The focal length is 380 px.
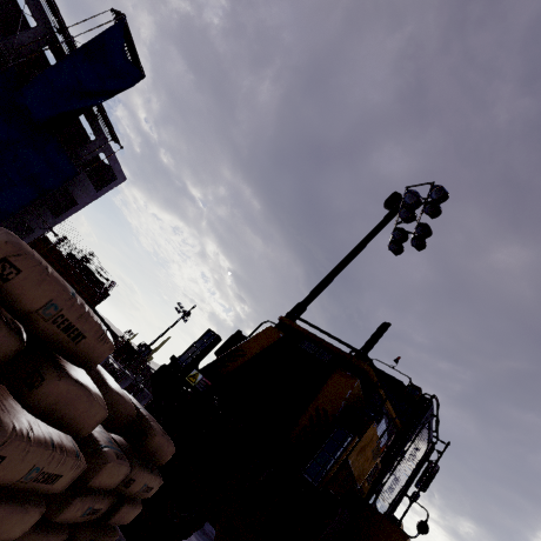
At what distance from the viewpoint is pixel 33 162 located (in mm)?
26876

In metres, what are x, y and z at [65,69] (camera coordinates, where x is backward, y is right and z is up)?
(-25.20, -12.88, 12.57)

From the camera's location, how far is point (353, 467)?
10.8 ft

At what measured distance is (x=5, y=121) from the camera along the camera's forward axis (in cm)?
2445

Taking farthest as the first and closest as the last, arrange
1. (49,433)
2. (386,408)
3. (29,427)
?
(386,408), (49,433), (29,427)

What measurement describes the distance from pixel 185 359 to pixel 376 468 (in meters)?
2.93

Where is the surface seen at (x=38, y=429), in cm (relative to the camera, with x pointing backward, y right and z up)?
(-137, -84, -58)

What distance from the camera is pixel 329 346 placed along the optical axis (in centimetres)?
390

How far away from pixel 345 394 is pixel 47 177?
30.6 metres

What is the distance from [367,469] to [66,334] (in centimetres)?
331

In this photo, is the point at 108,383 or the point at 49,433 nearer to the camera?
the point at 49,433

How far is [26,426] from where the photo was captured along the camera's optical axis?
51.6 inches

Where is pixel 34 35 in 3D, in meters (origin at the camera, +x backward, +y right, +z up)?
(-24.89, -14.52, 14.43)

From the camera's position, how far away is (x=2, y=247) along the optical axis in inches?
51.3

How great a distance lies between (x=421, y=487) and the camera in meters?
6.07

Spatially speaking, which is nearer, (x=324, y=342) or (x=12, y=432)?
(x=12, y=432)

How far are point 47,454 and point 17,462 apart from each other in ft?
0.40

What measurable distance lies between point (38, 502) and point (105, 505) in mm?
828

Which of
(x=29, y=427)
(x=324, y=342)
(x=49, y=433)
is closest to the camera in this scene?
(x=29, y=427)

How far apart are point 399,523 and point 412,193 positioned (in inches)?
338

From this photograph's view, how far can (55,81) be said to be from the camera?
2512cm

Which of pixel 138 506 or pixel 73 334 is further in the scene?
pixel 138 506

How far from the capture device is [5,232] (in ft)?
4.63
